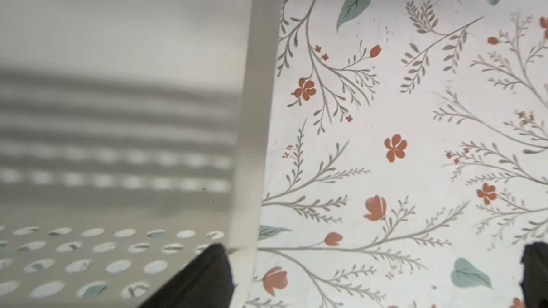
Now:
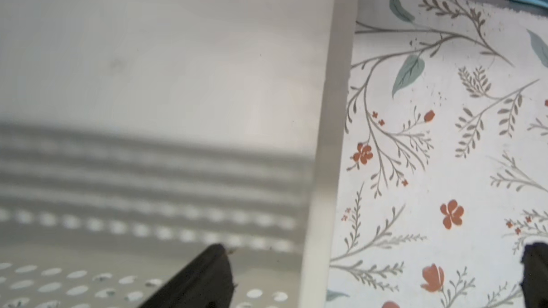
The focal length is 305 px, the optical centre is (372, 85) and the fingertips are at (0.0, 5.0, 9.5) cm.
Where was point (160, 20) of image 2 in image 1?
out of view
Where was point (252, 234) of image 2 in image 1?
[182, 176]
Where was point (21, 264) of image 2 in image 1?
out of view
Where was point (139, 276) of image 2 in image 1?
[41, 227]
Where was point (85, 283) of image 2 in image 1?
out of view
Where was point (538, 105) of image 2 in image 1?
[481, 42]
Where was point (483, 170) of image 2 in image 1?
[427, 104]
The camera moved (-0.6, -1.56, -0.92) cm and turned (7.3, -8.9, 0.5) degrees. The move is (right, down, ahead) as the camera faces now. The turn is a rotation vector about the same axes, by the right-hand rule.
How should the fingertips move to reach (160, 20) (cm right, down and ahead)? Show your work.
In image 1: out of view, so can't triangulate
Depth by eye ≈ 22.0 cm
Right of the camera ≈ -15.3 cm
Down from the camera ≈ -4.4 cm
From the fingertips = (right, down, depth) − fingertips = (-15.3, -4.4, 22.0) − (0.0, 5.0, 9.5) = (-15.3, -9.4, 12.5) cm
If I closed now, would that point be between the fingertips? no
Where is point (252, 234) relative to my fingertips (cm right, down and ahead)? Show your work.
In image 1: (182, 176)
Lens distortion: small, but non-square pixels can throw off triangulation
Depth by eye ≈ 19.8 cm
Right of the camera ≈ -7.8 cm
Down from the camera ≈ 9.1 cm
From the fingertips = (right, down, depth) − fingertips = (-7.8, 9.1, 19.8) − (0.0, 5.0, 9.5) = (-7.8, 4.1, 10.3) cm
If I closed now, would that point be between the fingertips? no
